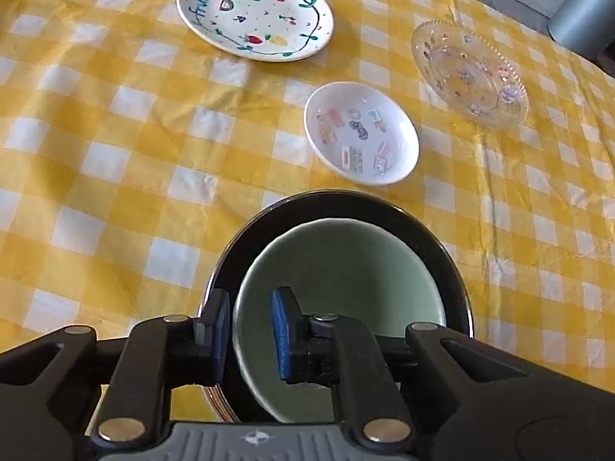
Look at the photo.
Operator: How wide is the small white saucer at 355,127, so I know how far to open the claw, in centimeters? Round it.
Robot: 10 cm
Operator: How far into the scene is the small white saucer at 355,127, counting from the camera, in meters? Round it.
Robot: 0.36 m
